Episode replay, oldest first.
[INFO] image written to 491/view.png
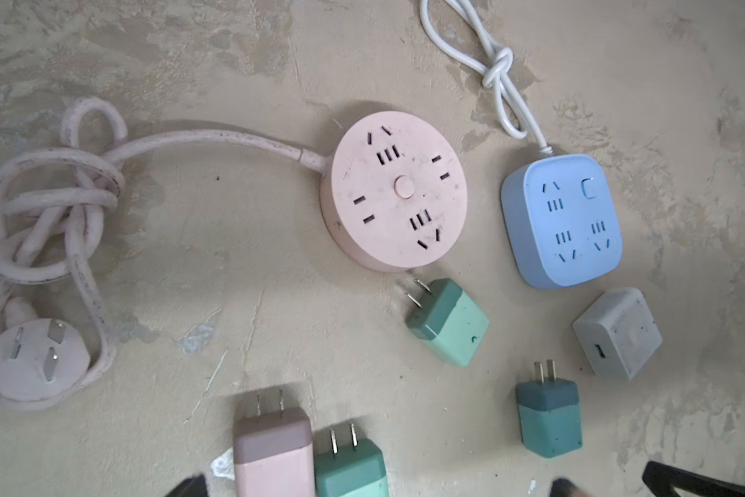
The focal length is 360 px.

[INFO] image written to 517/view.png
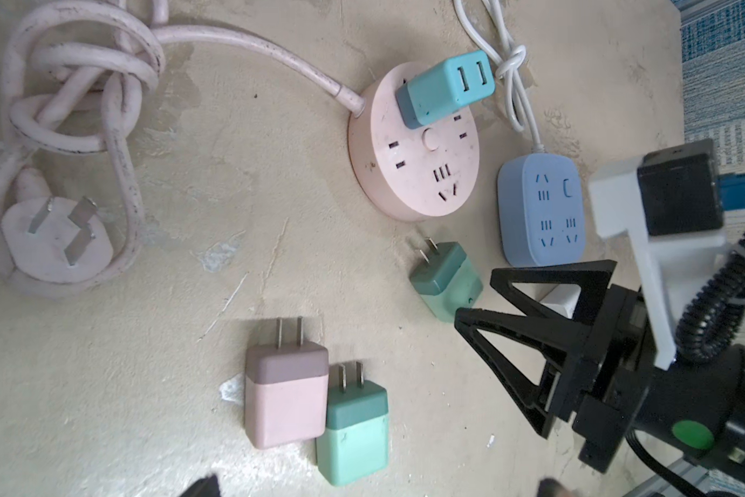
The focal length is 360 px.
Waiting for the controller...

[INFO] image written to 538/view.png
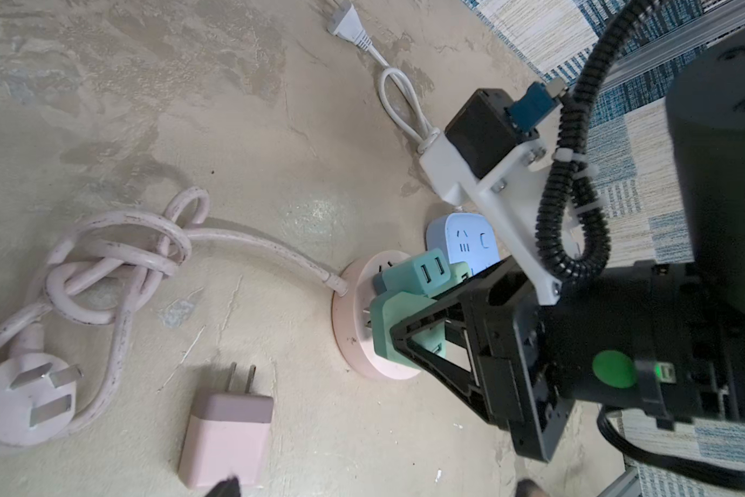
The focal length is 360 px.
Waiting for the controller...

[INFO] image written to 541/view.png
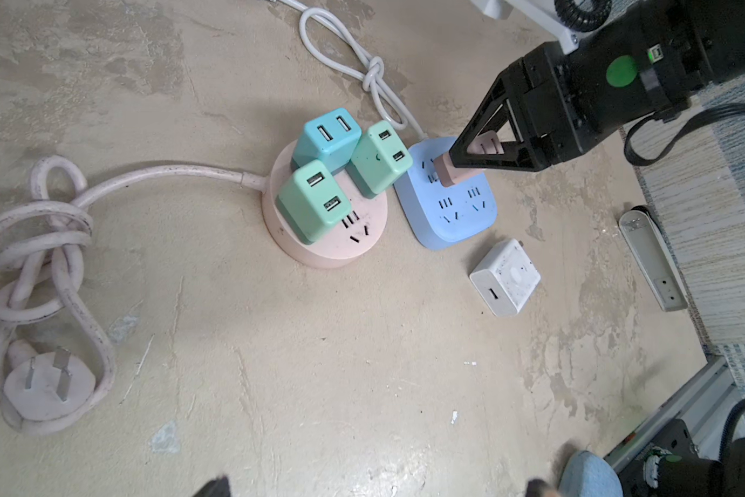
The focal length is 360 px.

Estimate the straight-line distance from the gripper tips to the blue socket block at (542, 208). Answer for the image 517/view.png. 28.4 cm
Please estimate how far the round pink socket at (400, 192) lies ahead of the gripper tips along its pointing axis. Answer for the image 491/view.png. 16.7 cm
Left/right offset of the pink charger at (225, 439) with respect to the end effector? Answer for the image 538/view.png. left 8.3 cm
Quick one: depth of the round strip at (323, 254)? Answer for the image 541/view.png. 27.4 cm
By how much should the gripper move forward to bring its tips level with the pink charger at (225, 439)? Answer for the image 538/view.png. 7.6 cm
